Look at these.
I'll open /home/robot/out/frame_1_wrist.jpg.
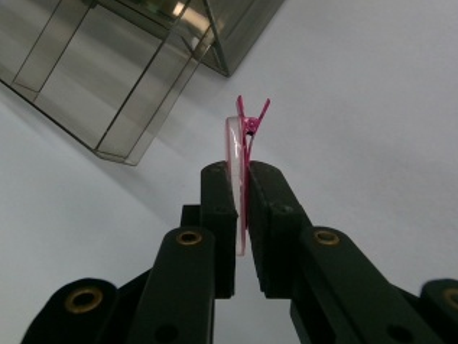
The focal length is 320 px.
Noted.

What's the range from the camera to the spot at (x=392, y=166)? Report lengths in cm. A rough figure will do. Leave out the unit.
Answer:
17
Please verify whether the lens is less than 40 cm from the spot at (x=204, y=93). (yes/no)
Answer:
yes
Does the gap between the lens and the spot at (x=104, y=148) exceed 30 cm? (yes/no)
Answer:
no
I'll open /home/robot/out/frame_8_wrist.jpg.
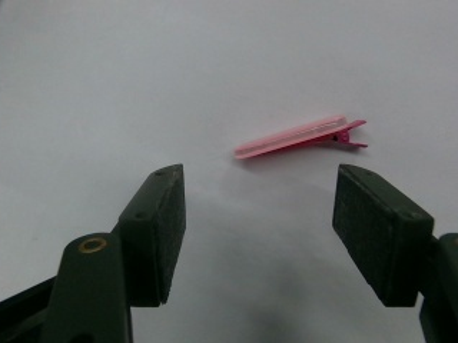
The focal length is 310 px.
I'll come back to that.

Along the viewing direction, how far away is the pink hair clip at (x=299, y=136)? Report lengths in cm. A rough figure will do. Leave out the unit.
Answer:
13
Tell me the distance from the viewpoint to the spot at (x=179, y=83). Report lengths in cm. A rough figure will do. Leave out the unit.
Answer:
14
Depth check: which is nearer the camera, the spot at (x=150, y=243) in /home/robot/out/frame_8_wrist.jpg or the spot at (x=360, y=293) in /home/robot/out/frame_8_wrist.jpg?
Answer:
spot at (x=150, y=243) in /home/robot/out/frame_8_wrist.jpg
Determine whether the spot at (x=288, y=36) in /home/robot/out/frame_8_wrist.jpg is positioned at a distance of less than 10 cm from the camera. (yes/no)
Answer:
no
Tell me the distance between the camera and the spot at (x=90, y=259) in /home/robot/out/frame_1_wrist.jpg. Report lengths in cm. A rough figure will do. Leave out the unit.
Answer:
19
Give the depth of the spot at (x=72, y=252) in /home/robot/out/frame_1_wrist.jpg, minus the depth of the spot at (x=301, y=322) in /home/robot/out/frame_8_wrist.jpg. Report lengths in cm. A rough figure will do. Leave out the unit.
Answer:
7
